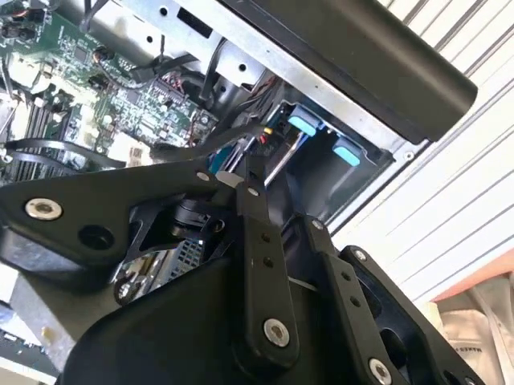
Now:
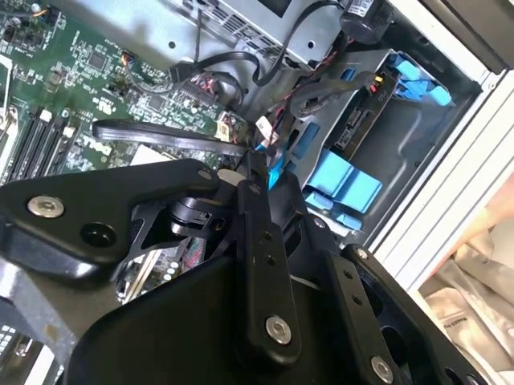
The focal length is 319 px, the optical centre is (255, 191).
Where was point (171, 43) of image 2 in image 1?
[149, 38]
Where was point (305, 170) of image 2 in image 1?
hidden
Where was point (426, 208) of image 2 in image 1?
[434, 232]
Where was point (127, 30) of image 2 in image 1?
[105, 25]
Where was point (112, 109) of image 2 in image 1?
[97, 98]
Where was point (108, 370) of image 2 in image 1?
on the gripper
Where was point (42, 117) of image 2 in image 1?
[36, 103]
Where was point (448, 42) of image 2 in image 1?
[341, 104]
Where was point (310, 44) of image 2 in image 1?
[242, 67]
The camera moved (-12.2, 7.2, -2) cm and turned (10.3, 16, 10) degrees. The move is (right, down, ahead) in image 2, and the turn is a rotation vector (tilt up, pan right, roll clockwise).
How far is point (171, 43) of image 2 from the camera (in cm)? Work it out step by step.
Match in image 1: (149, 38)
Lens distortion: small
With the camera's turn undone = (149, 38) rotated by (-10.3, -16, -10) degrees = (25, 116)
Disparity in x = 25 - 171 = -146 px
Pixels from centre = 25 - 255 = -230 px
Depth = (focal length * move right - pixels from centre * move ahead) / disparity = (319 * (-12.2) - (-230) * (-2)) / (-146) = (-3891.8 - 460) / (-146) = -4351.8 / (-146) = 29.8 cm
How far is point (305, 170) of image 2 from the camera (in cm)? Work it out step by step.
Match in image 1: hidden, so can't triangulate
Depth by eye ~ 22.0 cm
